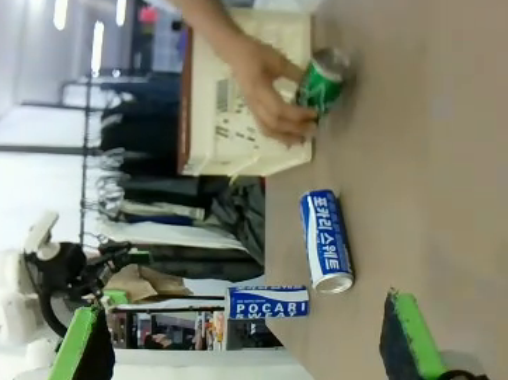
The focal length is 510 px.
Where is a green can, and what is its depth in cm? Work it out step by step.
Location: (329, 70)
Edge pixels: (311, 107), (337, 51)
Size in the image = √((337 − 311)² + (107 − 51)²) = 62 px
Actual size ≈ 8.2 cm
Distance from the camera = focal length × actual size / size in the image = 510 × 8.2 / 62 = 67.5 cm
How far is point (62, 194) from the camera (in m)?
2.369
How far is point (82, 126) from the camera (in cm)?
254.5
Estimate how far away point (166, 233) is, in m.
2.044
